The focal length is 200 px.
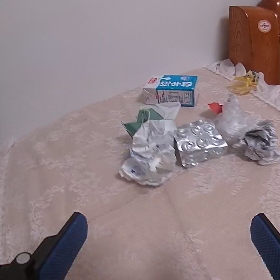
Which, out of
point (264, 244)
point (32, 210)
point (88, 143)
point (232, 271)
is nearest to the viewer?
point (264, 244)

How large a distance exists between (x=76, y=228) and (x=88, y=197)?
189mm

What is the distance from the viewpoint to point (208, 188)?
0.808 ft

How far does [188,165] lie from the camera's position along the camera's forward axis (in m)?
0.280

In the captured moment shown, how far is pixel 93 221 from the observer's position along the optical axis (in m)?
0.245

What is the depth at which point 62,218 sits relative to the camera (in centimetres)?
25.7

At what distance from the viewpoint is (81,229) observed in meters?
0.101

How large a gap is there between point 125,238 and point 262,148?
218mm

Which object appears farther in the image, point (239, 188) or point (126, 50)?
point (126, 50)

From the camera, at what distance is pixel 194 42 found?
0.489 metres

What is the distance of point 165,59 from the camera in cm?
48.9

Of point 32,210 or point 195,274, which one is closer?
point 195,274

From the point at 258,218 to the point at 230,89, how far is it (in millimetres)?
403

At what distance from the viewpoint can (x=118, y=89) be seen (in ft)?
1.602

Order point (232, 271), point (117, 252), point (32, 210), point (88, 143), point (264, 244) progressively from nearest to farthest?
point (264, 244), point (232, 271), point (117, 252), point (32, 210), point (88, 143)

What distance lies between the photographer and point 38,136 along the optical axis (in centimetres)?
43.2

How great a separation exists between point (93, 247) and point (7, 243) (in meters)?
0.155

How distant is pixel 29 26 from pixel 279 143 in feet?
1.730

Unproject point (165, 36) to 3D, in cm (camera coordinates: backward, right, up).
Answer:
(-45.5, 5.6, 25.9)

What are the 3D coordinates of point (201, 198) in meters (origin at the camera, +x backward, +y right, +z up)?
(-0.237, 0.076, -0.074)

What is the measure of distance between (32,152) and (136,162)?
0.256m

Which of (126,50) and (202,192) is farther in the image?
(126,50)

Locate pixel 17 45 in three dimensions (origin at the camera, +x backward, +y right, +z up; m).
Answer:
(-0.340, -0.267, 0.206)
